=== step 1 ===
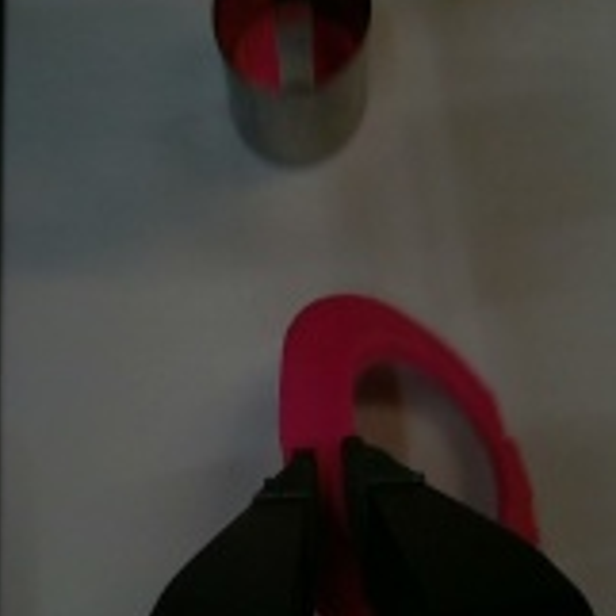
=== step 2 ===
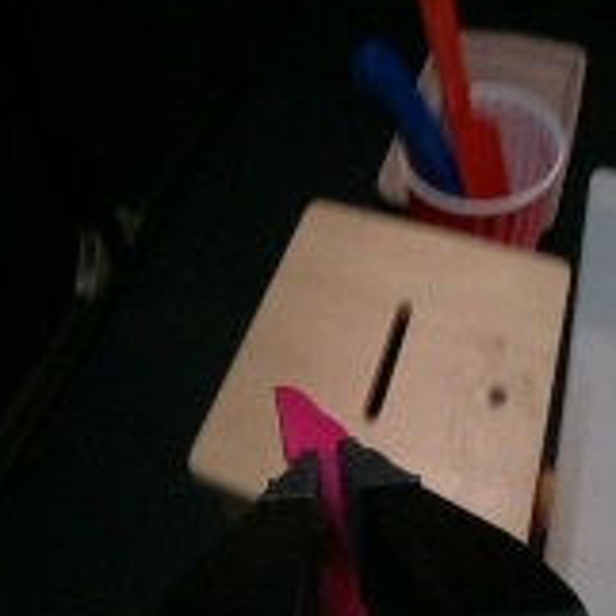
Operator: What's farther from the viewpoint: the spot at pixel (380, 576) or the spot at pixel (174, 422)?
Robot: I think the spot at pixel (174, 422).
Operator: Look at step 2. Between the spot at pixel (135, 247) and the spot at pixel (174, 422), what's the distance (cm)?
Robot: Just about 15.5 cm.
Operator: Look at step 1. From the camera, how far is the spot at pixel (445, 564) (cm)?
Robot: About 8.4 cm.
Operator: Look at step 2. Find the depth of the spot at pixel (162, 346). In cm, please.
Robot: Estimated at 47.0 cm.
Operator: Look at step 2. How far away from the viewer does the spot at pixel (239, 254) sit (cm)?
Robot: 51.3 cm or so.
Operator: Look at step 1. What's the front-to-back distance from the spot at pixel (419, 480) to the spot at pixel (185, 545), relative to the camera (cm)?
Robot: Roughly 6.3 cm.
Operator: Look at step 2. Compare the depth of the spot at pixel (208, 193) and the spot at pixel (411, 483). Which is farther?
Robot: The spot at pixel (208, 193) is further.
